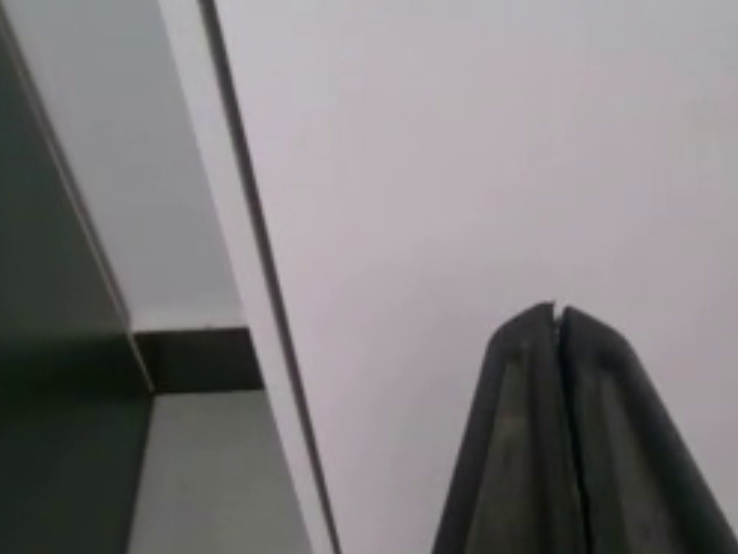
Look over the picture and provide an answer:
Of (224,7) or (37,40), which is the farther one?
(37,40)

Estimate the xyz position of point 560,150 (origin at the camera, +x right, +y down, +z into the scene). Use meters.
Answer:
(0.050, -0.033, 0.253)

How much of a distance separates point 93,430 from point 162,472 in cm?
9.6

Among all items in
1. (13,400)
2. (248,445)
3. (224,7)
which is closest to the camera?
(224,7)

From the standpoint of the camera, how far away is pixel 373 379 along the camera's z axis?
323 millimetres

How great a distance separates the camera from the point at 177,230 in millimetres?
600

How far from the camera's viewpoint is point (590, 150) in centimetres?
25.3

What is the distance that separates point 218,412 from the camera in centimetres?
70.1

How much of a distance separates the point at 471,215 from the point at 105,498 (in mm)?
410

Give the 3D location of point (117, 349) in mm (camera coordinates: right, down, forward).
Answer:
(-159, 48, 637)

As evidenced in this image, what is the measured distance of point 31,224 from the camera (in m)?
0.525

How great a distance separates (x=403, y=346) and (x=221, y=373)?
39.9cm

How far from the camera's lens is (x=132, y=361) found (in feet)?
2.193

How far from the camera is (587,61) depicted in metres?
0.234

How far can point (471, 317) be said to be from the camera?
30.1 cm

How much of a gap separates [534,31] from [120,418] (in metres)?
0.475

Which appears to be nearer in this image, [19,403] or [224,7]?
[224,7]

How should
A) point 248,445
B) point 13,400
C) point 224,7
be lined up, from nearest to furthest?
1. point 224,7
2. point 13,400
3. point 248,445

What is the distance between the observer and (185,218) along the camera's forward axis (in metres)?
0.594

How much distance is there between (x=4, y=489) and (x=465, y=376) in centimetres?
26.3

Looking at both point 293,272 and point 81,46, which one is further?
point 81,46

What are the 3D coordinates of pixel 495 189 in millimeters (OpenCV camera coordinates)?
(34, -23, 263)
